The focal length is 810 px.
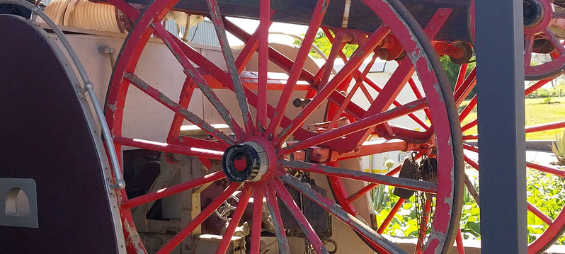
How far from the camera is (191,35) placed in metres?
7.16

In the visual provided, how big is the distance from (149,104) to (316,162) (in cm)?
129

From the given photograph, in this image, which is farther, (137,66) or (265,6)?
(137,66)

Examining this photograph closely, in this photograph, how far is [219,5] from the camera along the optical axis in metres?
4.19

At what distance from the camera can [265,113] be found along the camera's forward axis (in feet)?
12.7

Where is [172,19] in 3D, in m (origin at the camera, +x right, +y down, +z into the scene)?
(-0.69, -0.68, 5.09)

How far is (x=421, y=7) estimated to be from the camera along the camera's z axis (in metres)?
3.82

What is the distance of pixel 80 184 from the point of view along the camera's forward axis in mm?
3684

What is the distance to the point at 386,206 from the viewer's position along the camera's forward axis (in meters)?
8.80

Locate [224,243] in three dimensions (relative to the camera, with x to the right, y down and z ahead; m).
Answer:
(-0.28, 0.57, 3.90)

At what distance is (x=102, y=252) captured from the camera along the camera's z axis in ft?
12.0

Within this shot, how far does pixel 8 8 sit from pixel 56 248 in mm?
1311

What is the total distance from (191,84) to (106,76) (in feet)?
1.57

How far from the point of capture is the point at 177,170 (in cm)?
434

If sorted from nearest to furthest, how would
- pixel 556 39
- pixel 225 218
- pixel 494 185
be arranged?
pixel 494 185, pixel 556 39, pixel 225 218

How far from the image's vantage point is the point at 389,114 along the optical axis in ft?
11.9

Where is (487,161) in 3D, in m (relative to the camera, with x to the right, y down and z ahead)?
(0.64, 0.11, 2.54)

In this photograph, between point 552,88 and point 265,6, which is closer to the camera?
point 265,6

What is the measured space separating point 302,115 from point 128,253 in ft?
3.60

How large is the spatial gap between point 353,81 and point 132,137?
6.60ft

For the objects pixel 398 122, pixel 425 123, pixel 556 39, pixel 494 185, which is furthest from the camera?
pixel 398 122

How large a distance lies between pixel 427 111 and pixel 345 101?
0.85 m
